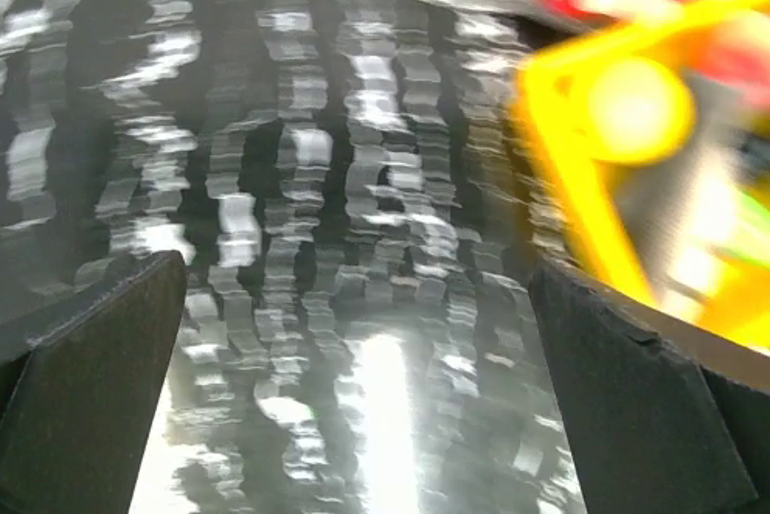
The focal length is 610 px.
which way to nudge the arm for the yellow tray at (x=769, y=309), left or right Right.
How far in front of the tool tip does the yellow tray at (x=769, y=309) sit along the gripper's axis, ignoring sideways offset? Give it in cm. 13.2 cm.
